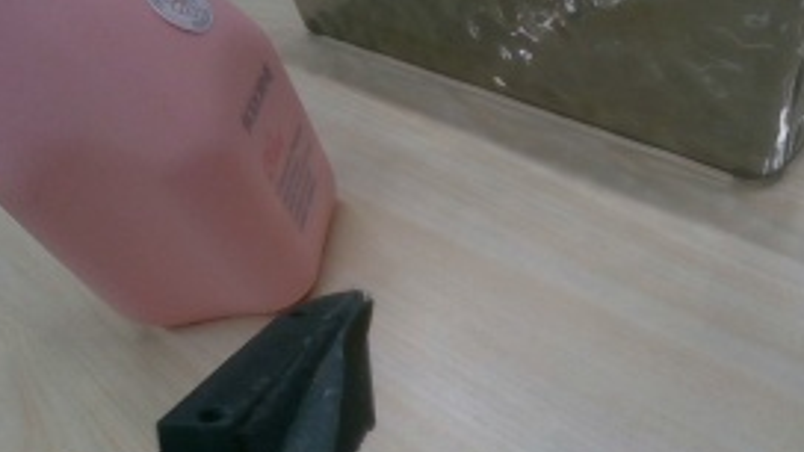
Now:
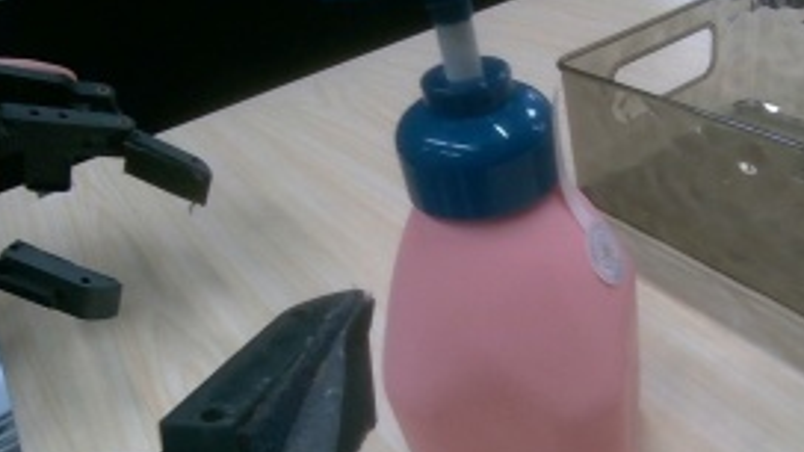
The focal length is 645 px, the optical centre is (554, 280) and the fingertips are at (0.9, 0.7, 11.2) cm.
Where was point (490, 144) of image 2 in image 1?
out of view
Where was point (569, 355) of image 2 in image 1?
[150, 105]
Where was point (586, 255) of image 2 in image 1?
out of view
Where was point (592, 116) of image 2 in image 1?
out of view
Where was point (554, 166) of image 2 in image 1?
out of view
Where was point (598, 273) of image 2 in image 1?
[165, 16]
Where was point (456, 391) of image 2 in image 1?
[44, 164]
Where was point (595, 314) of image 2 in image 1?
[169, 61]
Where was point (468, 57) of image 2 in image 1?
out of view
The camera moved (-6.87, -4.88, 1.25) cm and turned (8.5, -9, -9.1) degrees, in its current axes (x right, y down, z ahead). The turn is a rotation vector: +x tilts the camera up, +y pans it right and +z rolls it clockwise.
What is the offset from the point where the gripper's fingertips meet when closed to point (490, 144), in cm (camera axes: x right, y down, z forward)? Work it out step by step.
Match in image 1: out of view, so can't triangulate
Depth ≈ 13.7 cm
Right of the camera = (x − centre x) × depth ÷ focal length = (490 − 554) × 13.7 ÷ 645 = -1.4 cm
Down from the camera = (y − centre y) × depth ÷ focal length = (144 − 280) × 13.7 ÷ 645 = -2.9 cm
Offset = (right, down, depth) − fingertips = (-1.4, -2.9, 13.7) − (0.9, 0.7, 11.2) = (-2.3, -3.6, 2.5) cm
Would the fingertips close on that exact spot? no
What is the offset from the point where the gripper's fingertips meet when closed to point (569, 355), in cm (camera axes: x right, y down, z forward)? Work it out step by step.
Match in image 1: (150, 105)
Lens distortion: small
With the camera's turn undone = (150, 105) rotated by (-8.5, 9, 9.1) degrees = (311, 166)
Parallax in x = 311 − 569 = -258 px
Pixels from centre = 311 − 554 = -243 px
Depth = (focal length × move right − pixels from centre × move ahead) ÷ parallax = (645 × (-6.87) − (-243) × 1.25) ÷ (-258) = (-4431.15 − (-303.75)) ÷ (-258) = -4127.4 ÷ (-258) = 16.0 cm
Right of the camera = (x − centre x) × depth ÷ focal length = (569 − 554) × 16.0 ÷ 645 = 0.4 cm
Down from the camera = (y − centre y) × depth ÷ focal length = (355 − 280) × 16.0 ÷ 645 = 1.9 cm
Offset = (right, down, depth) − fingertips = (0.4, 1.9, 16.0) − (0.9, 0.7, 11.2) = (-0.5, 1.2, 4.8) cm
Would the fingertips close on that exact spot? no
